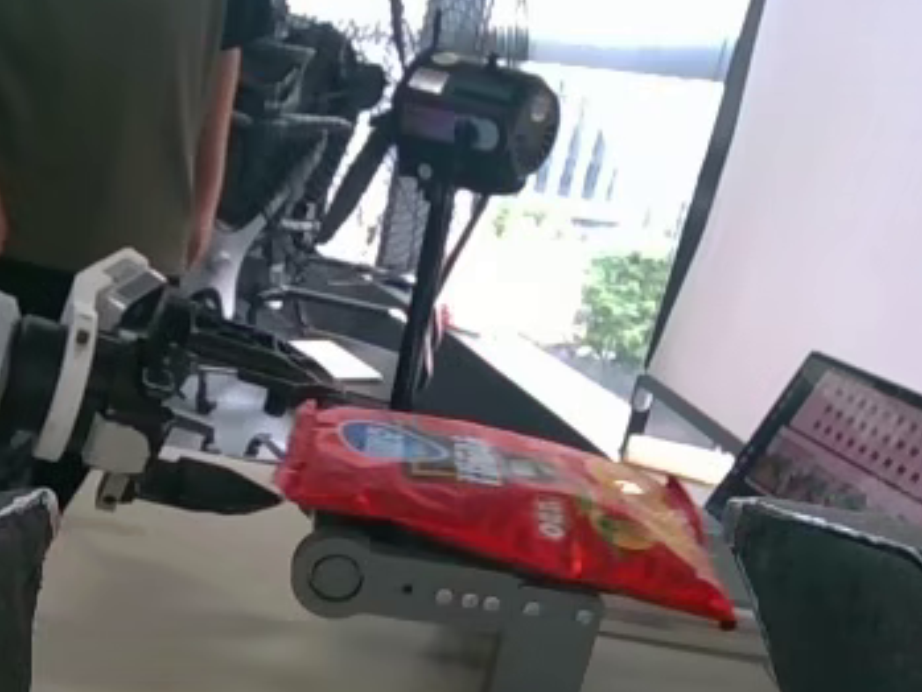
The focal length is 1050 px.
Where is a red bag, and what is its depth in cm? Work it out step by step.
Pixel: (553, 513)
Edge pixels: (290, 440), (705, 555)
Size in pixels = √((705 - 290)² + (555 - 440)²) = 431 px
Physical size ≈ 19.2 cm
Depth = focal length · physical size / size in pixels = 1050 · 19.2 / 431 = 46.8 cm
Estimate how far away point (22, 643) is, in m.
0.094
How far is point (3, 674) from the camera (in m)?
0.087
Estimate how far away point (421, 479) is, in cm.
44.6
